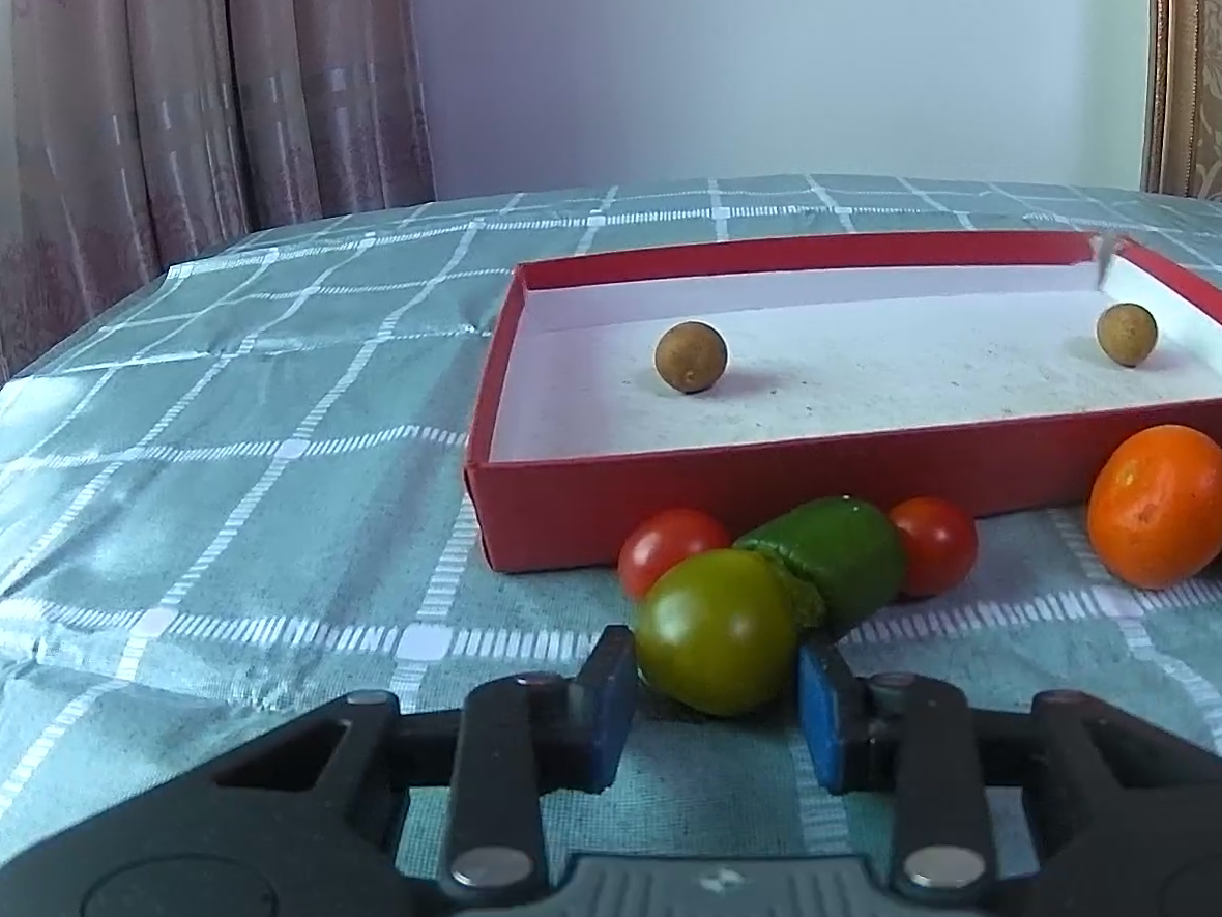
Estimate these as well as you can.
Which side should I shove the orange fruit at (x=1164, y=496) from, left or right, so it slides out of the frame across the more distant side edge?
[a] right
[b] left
a
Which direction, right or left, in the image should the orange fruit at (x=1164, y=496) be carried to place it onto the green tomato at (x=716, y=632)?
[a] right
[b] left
b
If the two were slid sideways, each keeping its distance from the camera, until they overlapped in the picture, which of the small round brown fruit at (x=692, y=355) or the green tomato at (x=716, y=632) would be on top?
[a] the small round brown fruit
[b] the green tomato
b
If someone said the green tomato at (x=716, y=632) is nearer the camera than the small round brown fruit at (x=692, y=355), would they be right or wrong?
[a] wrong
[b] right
b
